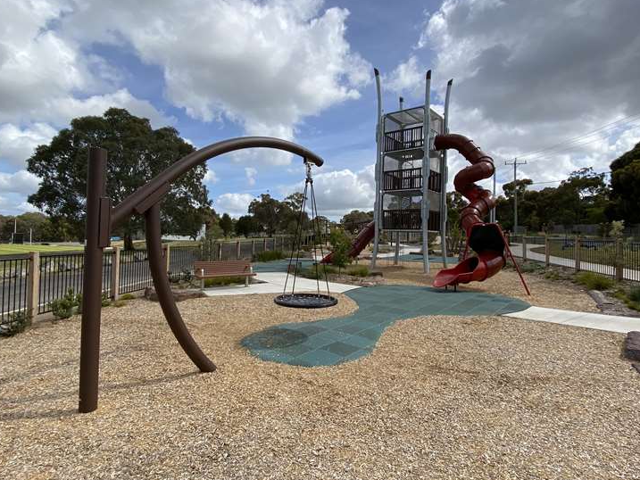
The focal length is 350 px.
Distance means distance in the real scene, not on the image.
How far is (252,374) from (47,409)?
2.00 metres

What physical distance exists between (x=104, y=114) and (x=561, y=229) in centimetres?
6679

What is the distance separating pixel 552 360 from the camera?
5.01m

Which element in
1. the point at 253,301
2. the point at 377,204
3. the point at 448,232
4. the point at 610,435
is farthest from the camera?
the point at 448,232

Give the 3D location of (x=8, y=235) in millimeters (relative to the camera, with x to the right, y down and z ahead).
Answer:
(-64060, -1049, 72122)

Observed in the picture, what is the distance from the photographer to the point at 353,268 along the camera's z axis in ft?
53.9

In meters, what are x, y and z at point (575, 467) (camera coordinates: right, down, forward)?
(1.84, 1.64, 2.61)

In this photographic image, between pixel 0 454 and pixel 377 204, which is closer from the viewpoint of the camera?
pixel 0 454

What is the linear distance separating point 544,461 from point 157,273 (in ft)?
13.1

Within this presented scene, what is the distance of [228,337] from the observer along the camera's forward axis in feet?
19.5

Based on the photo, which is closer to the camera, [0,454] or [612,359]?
[0,454]

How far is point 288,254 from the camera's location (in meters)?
25.6

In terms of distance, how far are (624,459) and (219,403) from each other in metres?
3.38

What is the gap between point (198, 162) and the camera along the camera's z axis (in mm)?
4207

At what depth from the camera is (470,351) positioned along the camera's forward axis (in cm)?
539

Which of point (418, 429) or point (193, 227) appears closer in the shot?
point (418, 429)

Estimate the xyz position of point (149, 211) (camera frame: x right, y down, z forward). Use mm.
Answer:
(-1909, -317, 3939)

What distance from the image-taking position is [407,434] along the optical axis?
3.04m

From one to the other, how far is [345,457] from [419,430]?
0.78 metres

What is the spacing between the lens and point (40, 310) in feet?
22.6

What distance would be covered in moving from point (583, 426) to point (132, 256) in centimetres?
1126

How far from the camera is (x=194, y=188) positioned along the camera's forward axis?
1154 inches

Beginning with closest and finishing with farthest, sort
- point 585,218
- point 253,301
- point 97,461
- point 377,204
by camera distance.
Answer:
point 97,461 → point 253,301 → point 377,204 → point 585,218
